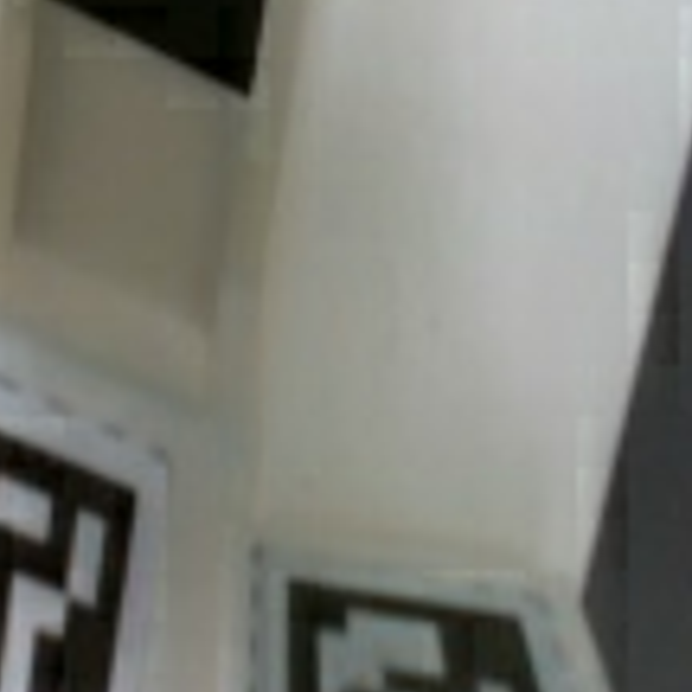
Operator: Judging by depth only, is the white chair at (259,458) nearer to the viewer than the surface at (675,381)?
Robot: yes
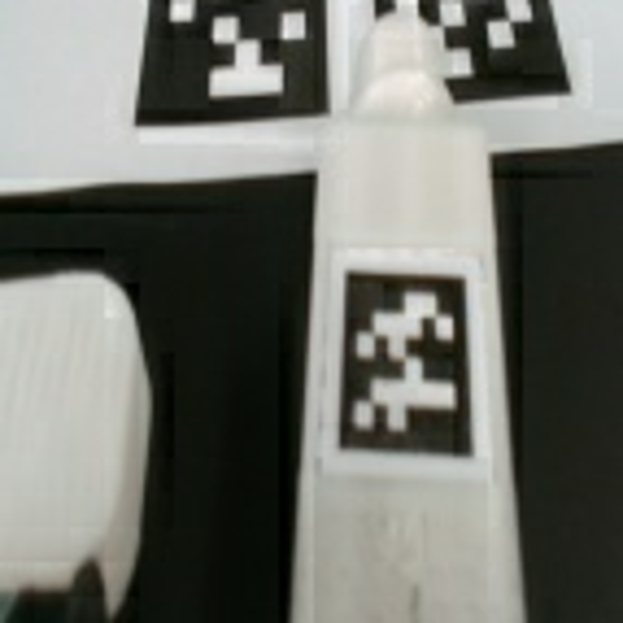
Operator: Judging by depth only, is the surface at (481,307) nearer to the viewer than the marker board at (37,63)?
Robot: yes
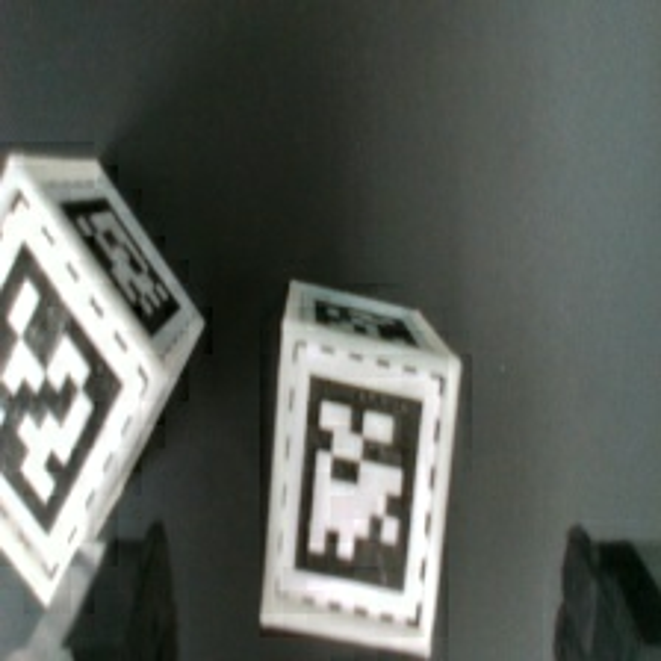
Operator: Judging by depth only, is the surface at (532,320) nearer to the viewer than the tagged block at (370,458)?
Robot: no
